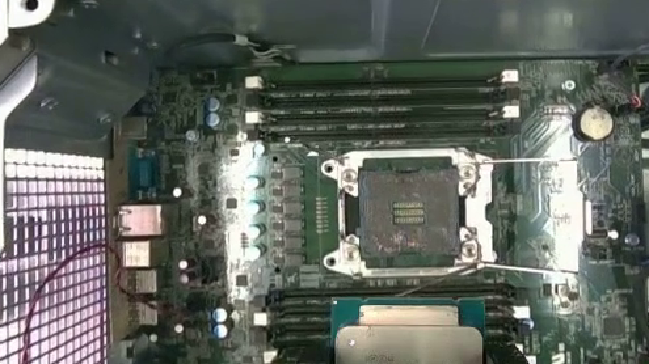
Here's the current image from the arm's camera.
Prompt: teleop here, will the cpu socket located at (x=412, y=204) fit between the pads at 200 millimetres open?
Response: Yes

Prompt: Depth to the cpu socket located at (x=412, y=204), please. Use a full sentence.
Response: Relative to the camera, the cpu socket located at (x=412, y=204) sits at a depth of 31.0 centimetres.

